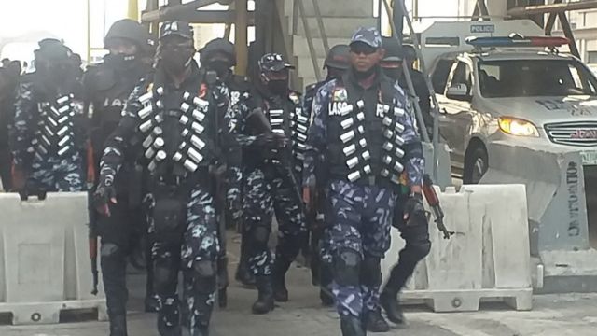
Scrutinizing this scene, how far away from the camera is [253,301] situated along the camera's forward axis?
8672 millimetres

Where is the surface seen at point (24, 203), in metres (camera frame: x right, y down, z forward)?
(-1.92, 0.25, 7.67)

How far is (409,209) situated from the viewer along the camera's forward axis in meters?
6.75

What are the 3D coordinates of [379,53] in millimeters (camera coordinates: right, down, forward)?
(503, -712, 6812)

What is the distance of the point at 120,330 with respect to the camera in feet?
22.7

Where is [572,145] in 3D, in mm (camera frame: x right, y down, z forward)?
(3089, -258, 12328)

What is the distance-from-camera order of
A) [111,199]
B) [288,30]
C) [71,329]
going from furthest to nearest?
[288,30] → [71,329] → [111,199]

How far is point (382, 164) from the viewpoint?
6.76 m

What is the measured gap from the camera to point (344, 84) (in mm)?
6883

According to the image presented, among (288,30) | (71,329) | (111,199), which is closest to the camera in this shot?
(111,199)

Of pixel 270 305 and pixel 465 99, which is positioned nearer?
pixel 270 305

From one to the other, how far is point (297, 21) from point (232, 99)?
535cm

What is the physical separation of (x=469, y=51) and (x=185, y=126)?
8.91m

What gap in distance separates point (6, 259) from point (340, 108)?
107 inches

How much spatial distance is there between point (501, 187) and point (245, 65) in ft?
19.1

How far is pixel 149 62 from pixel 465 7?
108ft

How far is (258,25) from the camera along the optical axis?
13.8m

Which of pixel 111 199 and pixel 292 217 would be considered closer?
pixel 111 199

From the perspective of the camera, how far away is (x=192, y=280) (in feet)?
21.3

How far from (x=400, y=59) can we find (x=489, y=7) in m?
12.4

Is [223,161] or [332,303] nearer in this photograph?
[223,161]

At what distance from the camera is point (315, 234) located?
26.7ft

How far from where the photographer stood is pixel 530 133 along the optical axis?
12.4 meters
